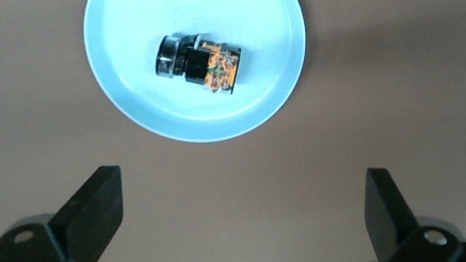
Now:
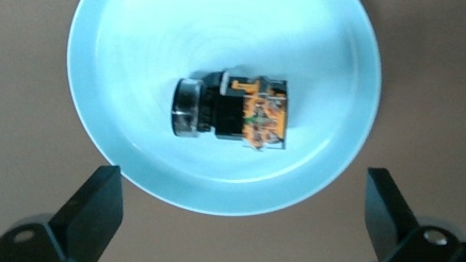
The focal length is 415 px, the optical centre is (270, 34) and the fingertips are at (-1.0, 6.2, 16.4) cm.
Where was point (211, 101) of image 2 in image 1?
[186, 53]
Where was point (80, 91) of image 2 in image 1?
[90, 35]
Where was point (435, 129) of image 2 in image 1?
[339, 98]
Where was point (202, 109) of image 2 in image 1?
[178, 58]
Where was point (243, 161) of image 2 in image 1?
[203, 104]
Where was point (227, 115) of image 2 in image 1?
[196, 64]
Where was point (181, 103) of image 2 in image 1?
[165, 52]
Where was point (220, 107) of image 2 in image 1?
[191, 57]
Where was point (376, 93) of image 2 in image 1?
[300, 64]
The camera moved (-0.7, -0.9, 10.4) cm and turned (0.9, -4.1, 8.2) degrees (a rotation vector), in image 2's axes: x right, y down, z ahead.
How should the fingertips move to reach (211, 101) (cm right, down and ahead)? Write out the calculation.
In image 1: (186, 53)
Lens distortion: small
Without the rotation = (186, 53) rotated by (-0.9, 4.1, -8.2) degrees = (220, 69)
Shift in y = 69 − 101 = -32 px
Pixels from centre = 69 − 34 = 35 px
Depth = (focal length × move down − pixels from centre × move ahead) / shift = (415 × (-0.9) − 35 × 10.4) / (-32) = (-373.5 − 364) / (-32) = -737.5 / (-32) = 23.0 cm
Right of the camera = (x − centre x) × depth / focal length = (211 − 270) × 23.0 / 415 = -3.3 cm
Down from the camera = (y − centre y) × depth / focal length = (101 − 34) × 23.0 / 415 = 3.7 cm
Offset = (right, down, depth) − fingertips = (-3.3, 3.7, 23.0) − (-1.0, 6.2, 16.4) = (-2.3, -2.5, 6.6) cm
Is that point where the fingertips would close? no
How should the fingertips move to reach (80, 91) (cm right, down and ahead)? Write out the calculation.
In image 1: (90, 35)
Lens distortion: small
Without the rotation = (90, 35) rotated by (-0.9, 4.1, -8.2) degrees = (126, 64)
Shift in x = 126 − 80 = 46 px
Pixels from centre = 126 − 270 = -144 px
Depth = (focal length × move right − pixels from centre × move ahead) / shift = (415 × (-0.7) − (-144) × 10.4) / 46 = (-290.5 − (-1497.6)) / 46 = 1207.1 / 46 = 26.2 cm
Right of the camera = (x − centre x) × depth / focal length = (80 − 270) × 26.2 / 415 = -12.0 cm
Down from the camera = (y − centre y) × depth / focal length = (91 − 34) × 26.2 / 415 = 3.6 cm
Offset = (right, down, depth) − fingertips = (-12.0, 3.6, 26.2) − (-1.0, 6.2, 16.4) = (-11.0, -2.6, 9.8) cm
Is that point where the fingertips would close? no
